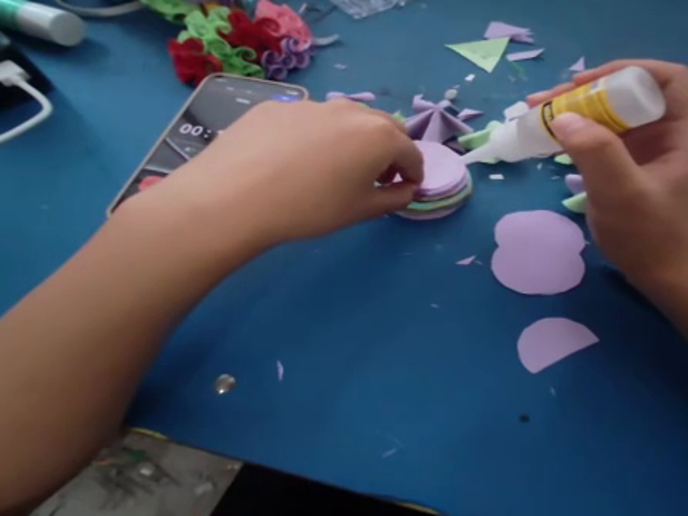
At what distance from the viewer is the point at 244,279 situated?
0.281 metres

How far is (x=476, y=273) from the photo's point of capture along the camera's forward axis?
272 mm

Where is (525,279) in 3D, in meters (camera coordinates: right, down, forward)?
(0.103, 0.016, 0.266)

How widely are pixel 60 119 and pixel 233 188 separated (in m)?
0.244

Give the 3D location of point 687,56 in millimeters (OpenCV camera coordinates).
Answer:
(268, -207, 342)

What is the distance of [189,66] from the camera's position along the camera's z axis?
1.114 feet

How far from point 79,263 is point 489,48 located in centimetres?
33.8

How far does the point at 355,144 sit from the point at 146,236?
90mm

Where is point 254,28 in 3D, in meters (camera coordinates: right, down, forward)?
(-0.060, -0.208, 0.332)

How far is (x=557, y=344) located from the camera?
0.815 ft

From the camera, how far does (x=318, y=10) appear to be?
388 millimetres

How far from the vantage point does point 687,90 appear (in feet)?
0.569

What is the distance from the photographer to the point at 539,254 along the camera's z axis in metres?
0.271

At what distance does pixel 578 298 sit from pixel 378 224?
12.6 centimetres

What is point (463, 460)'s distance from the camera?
0.228 meters

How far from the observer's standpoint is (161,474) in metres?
1.006

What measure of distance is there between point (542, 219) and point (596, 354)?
10.4 cm

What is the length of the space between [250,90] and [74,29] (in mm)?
160
